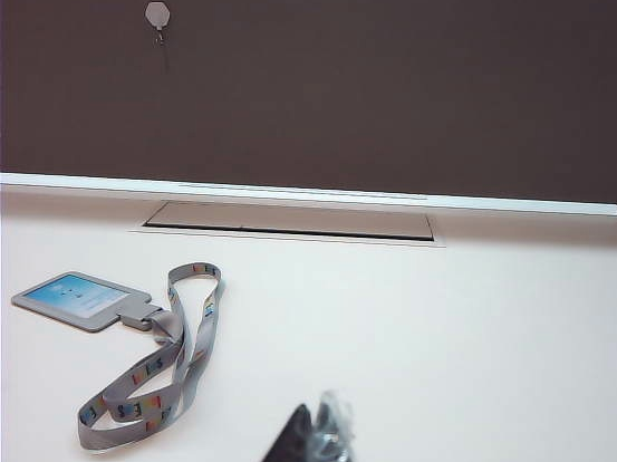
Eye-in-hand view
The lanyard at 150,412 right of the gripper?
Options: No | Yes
No
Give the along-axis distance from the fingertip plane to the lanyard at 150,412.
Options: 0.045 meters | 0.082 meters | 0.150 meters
0.150 meters
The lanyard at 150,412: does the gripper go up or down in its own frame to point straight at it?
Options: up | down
down
